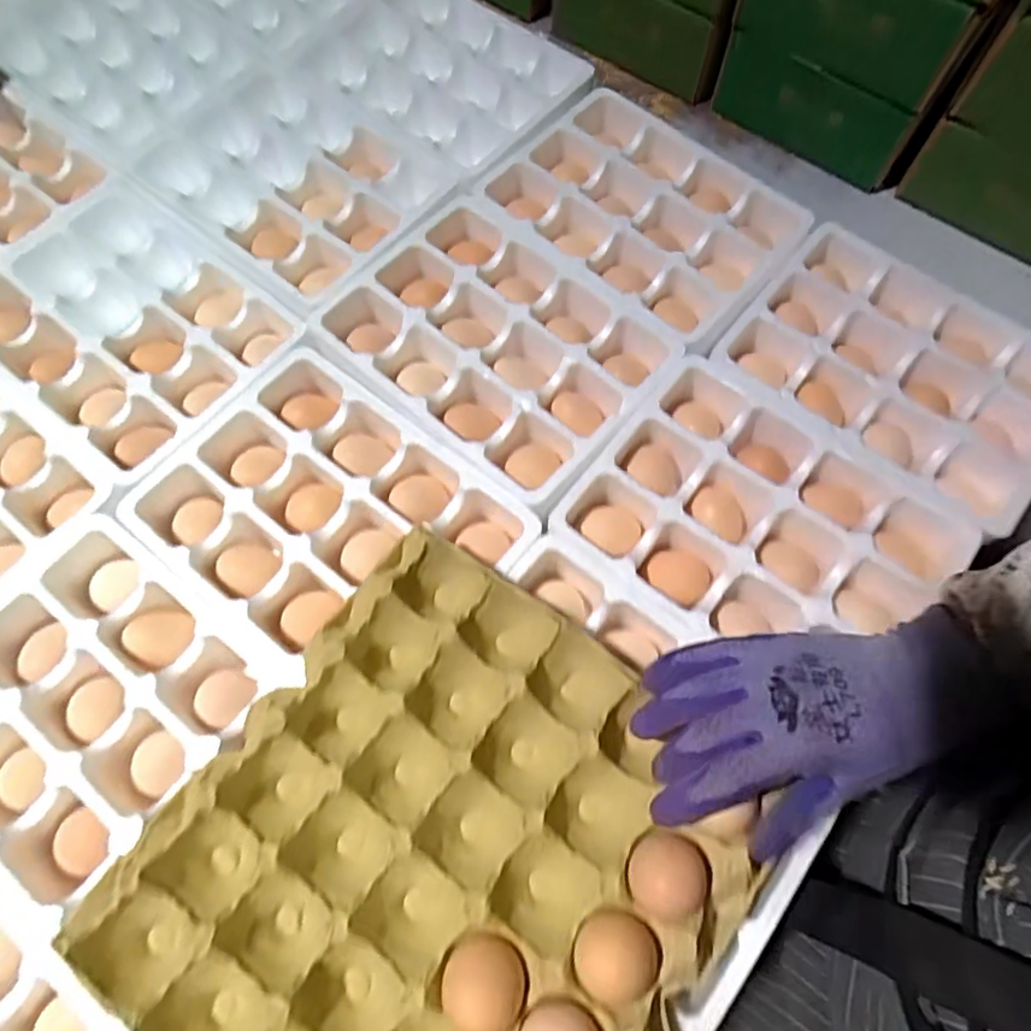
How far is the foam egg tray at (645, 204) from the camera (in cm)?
60.7
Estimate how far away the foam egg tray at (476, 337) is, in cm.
55.9
